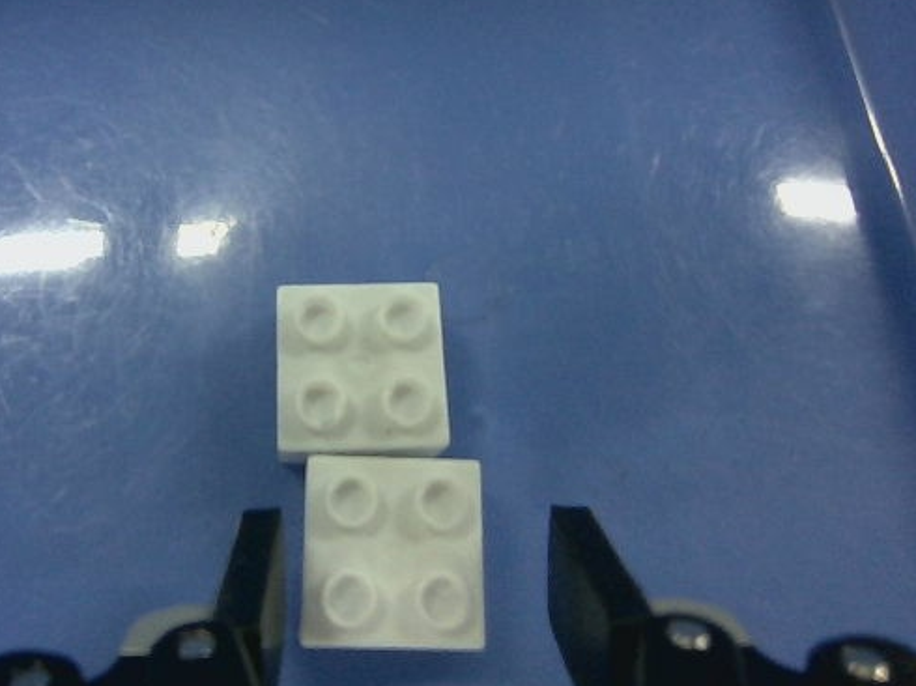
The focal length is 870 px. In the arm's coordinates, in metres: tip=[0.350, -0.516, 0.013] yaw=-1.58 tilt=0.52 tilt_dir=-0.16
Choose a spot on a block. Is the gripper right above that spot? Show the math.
Block: pixel (391, 554)
Going straight down, the gripper lands at: (415, 557)
Offset right in the picture ≈ -0.006 m
Offset up in the picture ≈ 0.000 m
Picture right, in the arm's axes = (cos(yaw), sin(yaw)) = (cos(-1.58), sin(-1.58)) = (-0.009, -1.000)
Picture up, in the arm's axes = (-sin(yaw), cos(yaw)) = (1.000, -0.009)
Move = offset right × picture right + offset up × picture up = -0.006 × (-0.009, -1.000) + 0.000 × (1.000, -0.009) = (0.000, 0.006) m
Goal = tip + move = (0.350, -0.516) + (0.000, 0.006) = (0.350, -0.510) m
Length of the move = √(0.000² + 0.006²) = 0.006 m
Lined up (within 0.02 m)? 0.006 < 0.02, so yes
